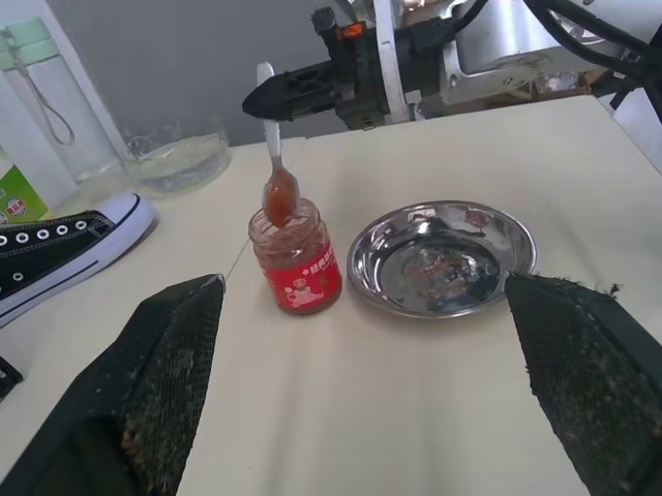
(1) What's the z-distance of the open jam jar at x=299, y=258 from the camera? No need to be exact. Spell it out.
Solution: twenty-nine centimetres
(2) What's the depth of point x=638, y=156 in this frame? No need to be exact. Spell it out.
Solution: forty centimetres
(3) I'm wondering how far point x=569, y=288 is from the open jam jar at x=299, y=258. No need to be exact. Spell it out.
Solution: twenty-two centimetres
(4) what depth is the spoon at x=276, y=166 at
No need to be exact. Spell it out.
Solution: twenty-eight centimetres
